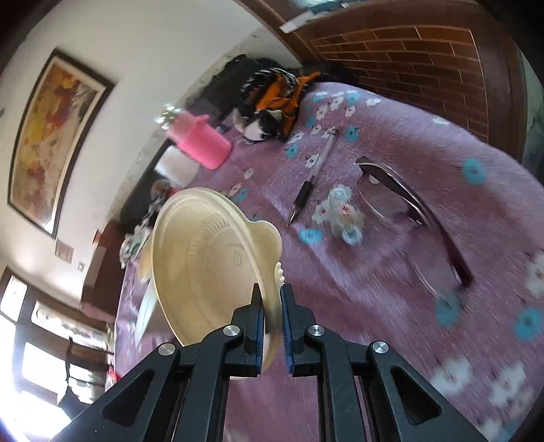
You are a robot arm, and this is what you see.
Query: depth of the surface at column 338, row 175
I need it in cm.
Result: It's 20.2 centimetres away.
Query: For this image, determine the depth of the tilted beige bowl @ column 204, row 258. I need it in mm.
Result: The tilted beige bowl @ column 204, row 258 sits about 185 millimetres away.
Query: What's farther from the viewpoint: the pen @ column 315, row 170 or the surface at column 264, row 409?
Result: The pen @ column 315, row 170 is farther.
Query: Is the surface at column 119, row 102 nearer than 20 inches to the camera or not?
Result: No.
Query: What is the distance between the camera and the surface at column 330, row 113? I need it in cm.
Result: Somewhere near 24.4 centimetres.
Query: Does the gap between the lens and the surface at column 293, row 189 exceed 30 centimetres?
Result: No.
